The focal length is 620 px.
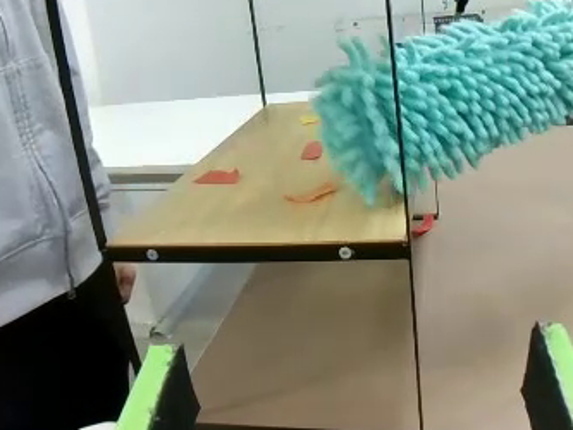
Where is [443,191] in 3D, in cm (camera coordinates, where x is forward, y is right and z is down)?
(83.9, 21.5, -3.0)

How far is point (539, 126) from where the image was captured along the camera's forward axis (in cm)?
44.8

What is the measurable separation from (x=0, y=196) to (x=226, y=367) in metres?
0.282

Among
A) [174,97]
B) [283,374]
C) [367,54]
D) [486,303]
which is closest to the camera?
[367,54]

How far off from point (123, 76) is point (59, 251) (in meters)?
1.574

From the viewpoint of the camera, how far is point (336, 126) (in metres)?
0.393

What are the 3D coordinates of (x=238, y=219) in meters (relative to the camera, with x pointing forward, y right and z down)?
(0.420, -0.032, 0.003)

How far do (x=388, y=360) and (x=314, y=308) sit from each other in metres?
0.119

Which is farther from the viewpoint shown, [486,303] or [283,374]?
[486,303]

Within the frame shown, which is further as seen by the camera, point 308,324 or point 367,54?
point 308,324

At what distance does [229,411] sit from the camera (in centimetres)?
48.0

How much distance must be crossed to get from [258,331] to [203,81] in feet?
7.488

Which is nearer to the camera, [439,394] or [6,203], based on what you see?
[439,394]

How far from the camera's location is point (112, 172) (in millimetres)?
1190

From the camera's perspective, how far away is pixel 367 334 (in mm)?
557

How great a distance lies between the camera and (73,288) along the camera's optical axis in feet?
2.306

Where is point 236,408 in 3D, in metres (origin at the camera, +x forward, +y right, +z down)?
(0.484, -0.040, 0.155)

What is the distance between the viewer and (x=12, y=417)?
64.2 cm

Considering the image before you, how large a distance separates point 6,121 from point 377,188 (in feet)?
1.306

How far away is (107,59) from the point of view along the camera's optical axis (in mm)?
2017

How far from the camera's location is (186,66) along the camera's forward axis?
8.503 ft

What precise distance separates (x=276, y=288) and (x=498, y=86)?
1.103 ft

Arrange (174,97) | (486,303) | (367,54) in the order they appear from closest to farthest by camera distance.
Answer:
1. (367,54)
2. (486,303)
3. (174,97)
